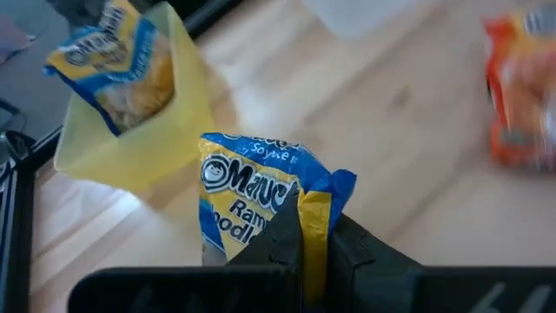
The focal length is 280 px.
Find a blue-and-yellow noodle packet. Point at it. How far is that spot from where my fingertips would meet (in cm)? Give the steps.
Where the fingertips would meet: at (306, 208), depth ≈ 11.0 cm
Blue-and-yellow noodle packet: at (110, 62), depth ≈ 29.2 cm
Forward = object depth − fingertip depth = 29.2 − 11.0 = 18.2 cm
Right of the fingertips ≈ -18.8 cm
Down from the fingertips ≈ -12.0 cm
Total distance = √(forward² + right² + down²) = √(18.2² + (-18.8)² + (-12.0)²) = 28.8 cm
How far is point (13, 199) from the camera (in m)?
0.320
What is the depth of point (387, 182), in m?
0.190
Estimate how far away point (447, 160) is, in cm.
18.2
